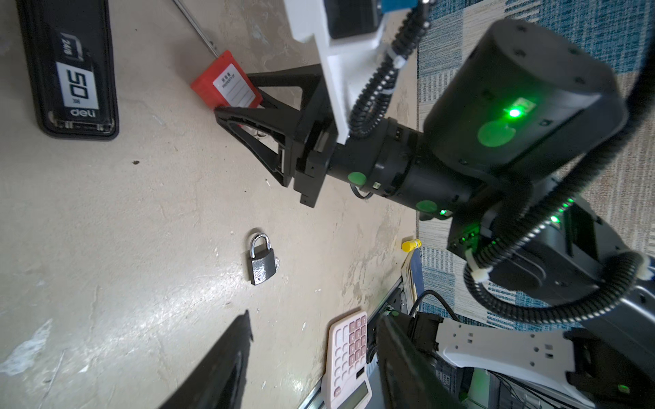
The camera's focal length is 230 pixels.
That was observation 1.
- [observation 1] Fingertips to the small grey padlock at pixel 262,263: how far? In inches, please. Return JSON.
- {"value_in": 6.8}
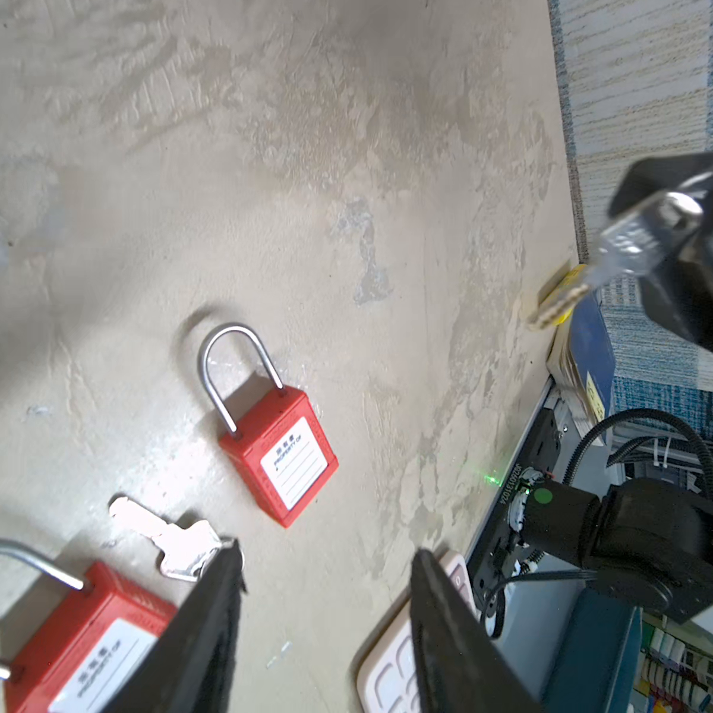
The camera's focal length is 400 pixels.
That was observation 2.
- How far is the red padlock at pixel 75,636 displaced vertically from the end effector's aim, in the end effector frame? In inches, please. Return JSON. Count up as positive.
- {"up_in": -1.8}
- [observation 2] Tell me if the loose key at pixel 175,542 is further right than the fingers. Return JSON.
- {"value": false}
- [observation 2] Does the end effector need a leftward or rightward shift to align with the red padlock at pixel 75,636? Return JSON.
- {"value": "left"}
